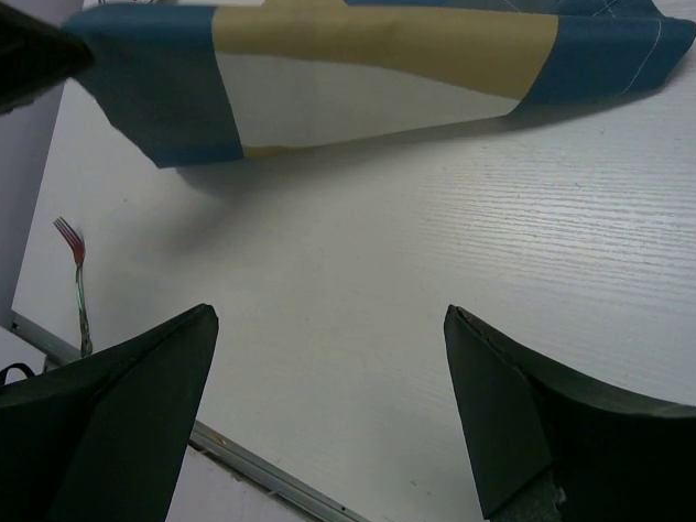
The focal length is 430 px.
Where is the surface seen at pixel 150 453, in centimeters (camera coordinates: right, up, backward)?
(-4.6, -4.5, -10.0)

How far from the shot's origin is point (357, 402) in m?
0.345

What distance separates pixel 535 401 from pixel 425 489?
0.876 feet

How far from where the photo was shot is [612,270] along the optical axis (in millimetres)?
266

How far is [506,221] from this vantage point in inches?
11.96

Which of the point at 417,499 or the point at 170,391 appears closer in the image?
the point at 170,391

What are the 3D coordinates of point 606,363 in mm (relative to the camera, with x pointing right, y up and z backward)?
(158, -63, -260)

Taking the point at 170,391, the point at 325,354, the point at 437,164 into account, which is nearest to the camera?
the point at 170,391

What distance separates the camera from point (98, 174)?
606mm

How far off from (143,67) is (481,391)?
286mm

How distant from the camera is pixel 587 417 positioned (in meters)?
0.063

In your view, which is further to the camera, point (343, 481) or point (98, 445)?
point (343, 481)

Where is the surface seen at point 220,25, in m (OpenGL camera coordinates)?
(-0.073, 0.135, -0.249)

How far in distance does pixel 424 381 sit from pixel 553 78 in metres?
0.220

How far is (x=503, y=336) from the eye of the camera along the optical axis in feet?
0.374

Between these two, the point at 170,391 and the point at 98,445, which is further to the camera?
the point at 170,391

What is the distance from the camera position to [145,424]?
0.320 feet

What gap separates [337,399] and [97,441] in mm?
290

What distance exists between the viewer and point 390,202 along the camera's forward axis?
0.355 metres

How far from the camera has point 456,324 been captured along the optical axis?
0.458 feet

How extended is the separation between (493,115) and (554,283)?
4.86 inches

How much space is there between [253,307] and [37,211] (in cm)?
50.7

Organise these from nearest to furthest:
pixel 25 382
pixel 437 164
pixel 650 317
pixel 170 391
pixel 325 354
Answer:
pixel 25 382 < pixel 170 391 < pixel 650 317 < pixel 437 164 < pixel 325 354
